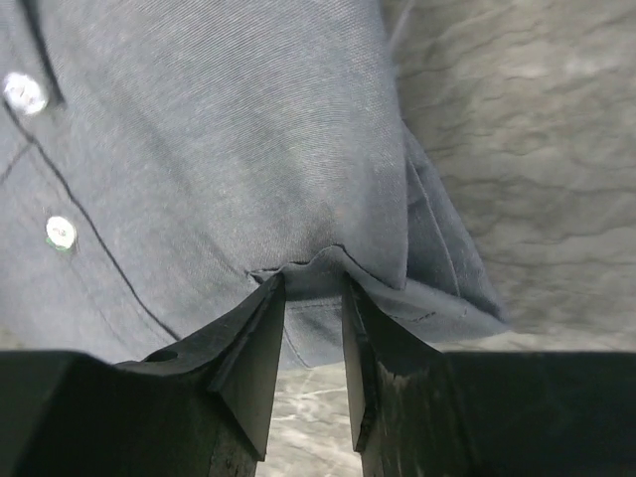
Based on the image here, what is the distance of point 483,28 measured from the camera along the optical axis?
0.099 metres

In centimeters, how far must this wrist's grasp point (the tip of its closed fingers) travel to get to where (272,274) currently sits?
1.6

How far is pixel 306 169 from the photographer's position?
0.424 feet

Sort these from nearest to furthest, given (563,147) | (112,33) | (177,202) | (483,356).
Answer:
(483,356), (563,147), (112,33), (177,202)

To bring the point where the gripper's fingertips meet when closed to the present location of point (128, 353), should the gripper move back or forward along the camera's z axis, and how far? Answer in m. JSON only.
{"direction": "forward", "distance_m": 0.064}

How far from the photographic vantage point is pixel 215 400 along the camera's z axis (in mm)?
61

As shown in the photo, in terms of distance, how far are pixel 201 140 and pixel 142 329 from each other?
0.378 feet

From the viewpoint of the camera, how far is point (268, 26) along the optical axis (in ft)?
0.365

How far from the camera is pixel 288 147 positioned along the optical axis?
12.8 centimetres

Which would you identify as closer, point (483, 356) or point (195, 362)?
point (483, 356)

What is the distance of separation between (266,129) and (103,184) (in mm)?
86

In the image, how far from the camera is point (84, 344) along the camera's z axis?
0.225 metres

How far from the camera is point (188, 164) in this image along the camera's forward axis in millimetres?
146

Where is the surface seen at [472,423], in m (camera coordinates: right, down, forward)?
(0.011, 0.015, 0.030)

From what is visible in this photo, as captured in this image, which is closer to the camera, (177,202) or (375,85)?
(375,85)

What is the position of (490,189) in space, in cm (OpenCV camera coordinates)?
(5.0, -1.4, 11.8)

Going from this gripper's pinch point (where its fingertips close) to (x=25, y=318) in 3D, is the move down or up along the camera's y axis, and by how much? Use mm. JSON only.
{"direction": "down", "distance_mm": 31}

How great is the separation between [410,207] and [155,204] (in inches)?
4.13

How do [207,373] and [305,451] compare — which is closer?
[207,373]

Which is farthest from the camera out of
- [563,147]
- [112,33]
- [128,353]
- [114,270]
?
[128,353]

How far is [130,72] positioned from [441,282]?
0.130m

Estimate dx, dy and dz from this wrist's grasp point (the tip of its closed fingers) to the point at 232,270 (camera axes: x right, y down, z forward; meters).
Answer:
(-0.033, -0.004, 0.012)

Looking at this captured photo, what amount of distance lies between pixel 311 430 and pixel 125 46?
20.0 cm

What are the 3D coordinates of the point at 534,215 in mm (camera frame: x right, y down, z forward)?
(63, -7, 118)

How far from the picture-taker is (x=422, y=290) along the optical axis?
0.132m

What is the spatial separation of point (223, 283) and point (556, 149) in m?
0.131

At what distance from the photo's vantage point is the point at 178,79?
0.425 ft
